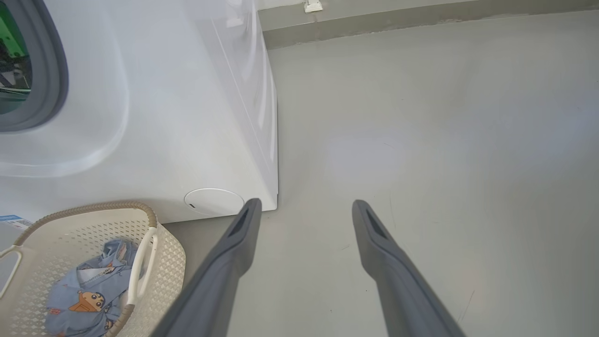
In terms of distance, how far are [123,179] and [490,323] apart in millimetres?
577

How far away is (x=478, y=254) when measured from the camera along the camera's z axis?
0.37 metres

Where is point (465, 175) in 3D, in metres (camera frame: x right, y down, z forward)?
(0.334, 0.015, 0.458)

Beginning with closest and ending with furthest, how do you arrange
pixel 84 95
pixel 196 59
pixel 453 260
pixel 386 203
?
pixel 196 59 → pixel 84 95 → pixel 453 260 → pixel 386 203

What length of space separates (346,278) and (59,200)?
502 mm

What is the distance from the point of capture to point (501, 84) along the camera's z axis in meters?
0.60

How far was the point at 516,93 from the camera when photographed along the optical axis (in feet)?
1.87

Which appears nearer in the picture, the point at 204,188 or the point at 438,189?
the point at 204,188

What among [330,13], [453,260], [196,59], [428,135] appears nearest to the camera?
[196,59]

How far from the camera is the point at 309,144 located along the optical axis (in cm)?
56.6

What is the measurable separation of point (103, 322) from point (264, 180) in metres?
0.36

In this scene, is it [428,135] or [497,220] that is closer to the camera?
[497,220]

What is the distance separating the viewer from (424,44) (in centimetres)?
76.7

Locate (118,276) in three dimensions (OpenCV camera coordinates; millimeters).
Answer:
(-330, 198, 406)

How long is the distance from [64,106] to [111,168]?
98 mm

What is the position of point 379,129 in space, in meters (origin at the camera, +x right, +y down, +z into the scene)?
(0.196, -0.094, 0.564)

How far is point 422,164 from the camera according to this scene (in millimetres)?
489

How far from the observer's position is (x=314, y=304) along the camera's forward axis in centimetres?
36.3

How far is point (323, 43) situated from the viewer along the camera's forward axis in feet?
2.75

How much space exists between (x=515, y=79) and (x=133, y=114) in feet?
2.85

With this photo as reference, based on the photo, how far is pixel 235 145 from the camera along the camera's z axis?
29.6 centimetres

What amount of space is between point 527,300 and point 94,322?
68.3 centimetres

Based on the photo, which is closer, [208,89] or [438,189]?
[208,89]
